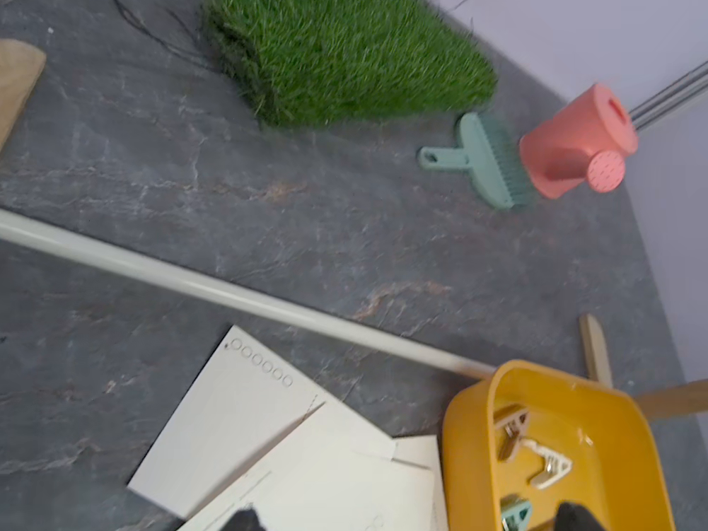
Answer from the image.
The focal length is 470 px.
Question: Find how much deeper the spot at <704, 241> is than the spot at <398, 515> in this image.
Answer: Roughly 40.6 cm.

Question: how far away is the spot at <49, 194> from the camera in this shot
Answer: Somewhere near 28.8 cm.

Question: Please identify which of the spot at <172, 301> and the spot at <359, 70> is nearest the camera.
Answer: The closer one is the spot at <172, 301>.

Question: Measure the spot at <49, 194> to the spot at <359, 70>, straight line.
Answer: My estimate is 24.6 cm.

